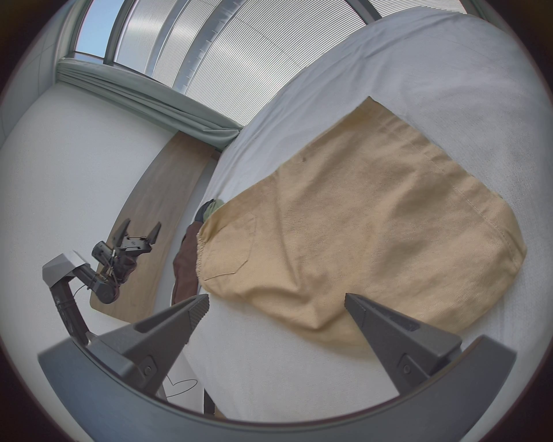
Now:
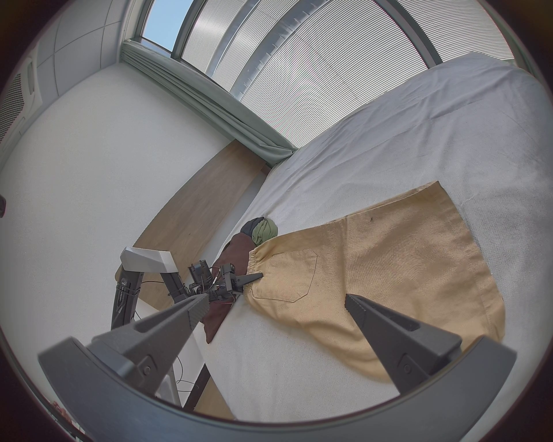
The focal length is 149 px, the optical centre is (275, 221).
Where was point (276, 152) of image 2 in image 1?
[222, 135]
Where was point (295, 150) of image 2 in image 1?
[242, 128]
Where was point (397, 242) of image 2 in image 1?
[335, 172]
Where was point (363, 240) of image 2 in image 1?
[297, 183]
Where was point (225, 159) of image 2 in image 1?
[172, 153]
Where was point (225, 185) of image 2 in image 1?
[175, 179]
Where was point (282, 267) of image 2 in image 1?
[226, 240]
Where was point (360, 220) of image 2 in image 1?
[292, 164]
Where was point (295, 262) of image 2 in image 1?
[237, 231]
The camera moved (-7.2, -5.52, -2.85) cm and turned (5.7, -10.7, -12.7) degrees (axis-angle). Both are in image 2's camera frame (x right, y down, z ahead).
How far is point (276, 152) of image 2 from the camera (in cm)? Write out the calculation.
Match in image 1: (222, 135)
Lens distortion: too large to triangulate
Depth by eye ≈ 125.3 cm
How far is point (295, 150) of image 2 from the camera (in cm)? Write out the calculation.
Match in image 1: (242, 128)
Lens distortion: too large to triangulate
Depth by eye ≈ 123.5 cm
